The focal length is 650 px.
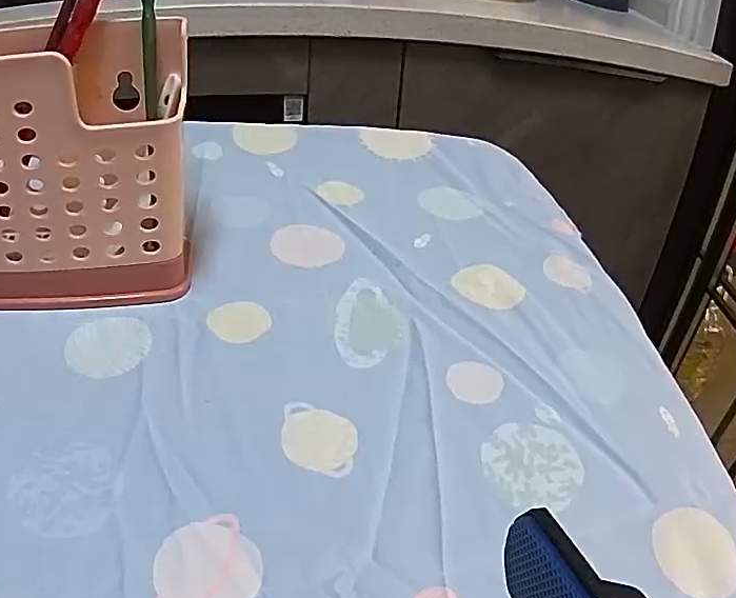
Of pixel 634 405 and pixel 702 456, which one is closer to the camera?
pixel 702 456

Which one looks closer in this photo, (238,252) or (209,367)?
(209,367)

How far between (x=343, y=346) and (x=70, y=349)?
141mm

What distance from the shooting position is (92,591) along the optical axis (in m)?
0.21

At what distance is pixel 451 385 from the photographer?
0.32 m

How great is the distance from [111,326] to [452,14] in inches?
24.36

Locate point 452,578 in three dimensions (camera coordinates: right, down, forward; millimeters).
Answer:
(36, 106, 235)

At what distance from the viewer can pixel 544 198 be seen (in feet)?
1.68

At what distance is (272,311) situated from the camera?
1.145 feet

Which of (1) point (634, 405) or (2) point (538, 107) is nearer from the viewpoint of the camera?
(1) point (634, 405)

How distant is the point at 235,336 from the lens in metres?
0.33

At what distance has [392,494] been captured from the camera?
26.5 cm

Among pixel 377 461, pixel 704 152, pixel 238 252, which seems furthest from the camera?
pixel 704 152

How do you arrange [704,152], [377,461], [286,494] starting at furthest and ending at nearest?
[704,152] → [377,461] → [286,494]

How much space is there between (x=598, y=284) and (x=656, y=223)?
71.8 centimetres

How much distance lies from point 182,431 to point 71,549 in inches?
2.95

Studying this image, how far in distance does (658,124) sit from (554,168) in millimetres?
192

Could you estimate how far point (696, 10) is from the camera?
881 millimetres

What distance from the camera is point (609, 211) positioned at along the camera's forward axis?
3.270 ft

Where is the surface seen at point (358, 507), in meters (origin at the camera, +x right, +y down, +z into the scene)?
(-0.002, 0.084, 0.257)

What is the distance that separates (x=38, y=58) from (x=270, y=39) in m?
0.54

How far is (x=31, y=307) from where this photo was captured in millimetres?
325

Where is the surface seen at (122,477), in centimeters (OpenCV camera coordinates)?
(-10.0, 7.4, 24.9)
